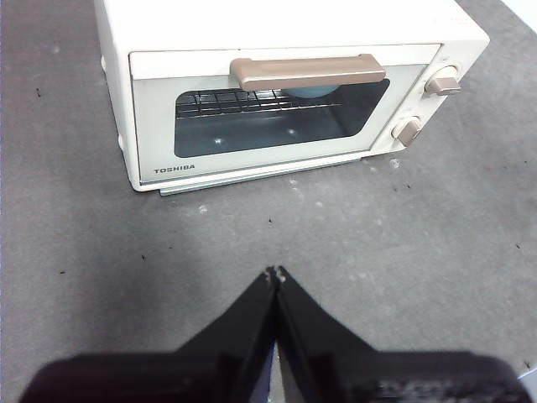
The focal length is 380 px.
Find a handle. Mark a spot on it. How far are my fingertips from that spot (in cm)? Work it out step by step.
Where the fingertips would meet: at (277, 293), depth ≈ 12.3 cm
Handle: at (307, 73), depth ≈ 30.7 cm
Ahead = object depth - fingertip depth = 30.7 - 12.3 = 18.4 cm
Right of the fingertips ≈ 2.6 cm
Down from the fingertips ≈ -13.3 cm
Distance = √(ahead² + right² + down²) = √(18.4² + 2.6² + (-13.3)²) = 22.9 cm
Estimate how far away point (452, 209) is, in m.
0.538
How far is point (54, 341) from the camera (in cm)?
33.7
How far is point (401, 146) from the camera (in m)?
0.522
